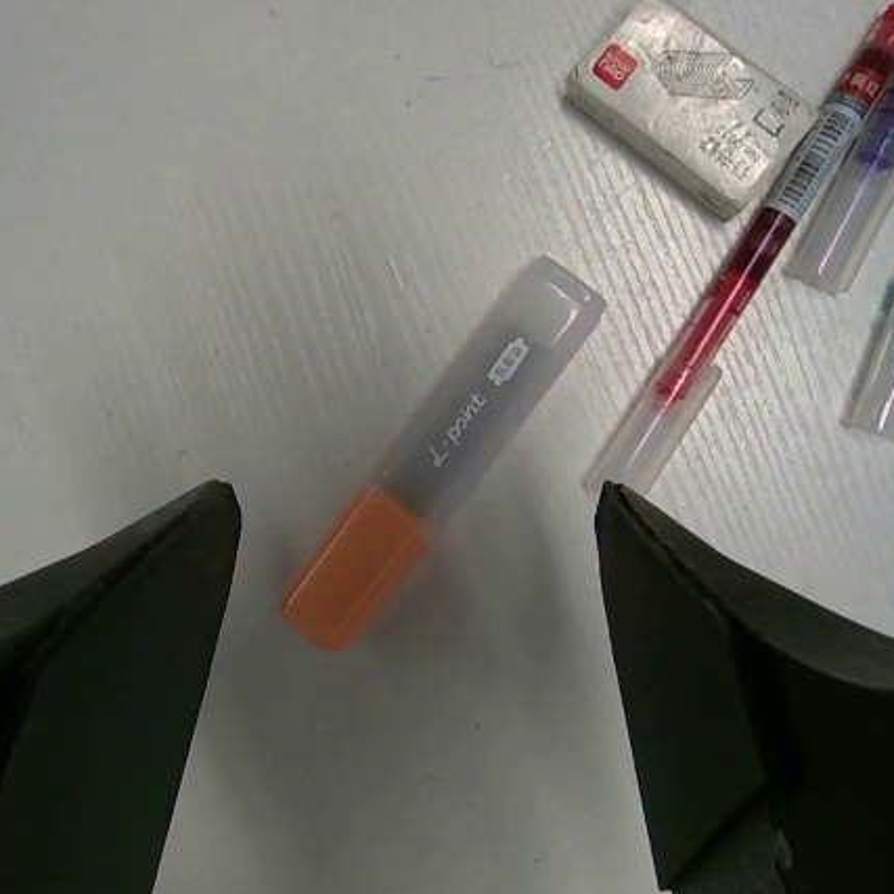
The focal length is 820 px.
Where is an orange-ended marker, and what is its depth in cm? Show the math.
Pixel: (545, 315)
Opposite edges: (306, 633), (575, 275)
Size in the image = √((575 - 306)² + (633 - 275)²) = 448 px
Actual size ≈ 11.5 cm
Depth = focal length · actual size / size in the image = 820 · 11.5 / 448 = 21.0 cm
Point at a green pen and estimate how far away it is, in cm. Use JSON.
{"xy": [890, 390], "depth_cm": 20.5}
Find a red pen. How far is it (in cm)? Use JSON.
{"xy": [681, 384], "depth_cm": 20.8}
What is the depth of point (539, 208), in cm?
21.6
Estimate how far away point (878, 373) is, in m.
0.206
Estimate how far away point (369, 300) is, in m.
0.222
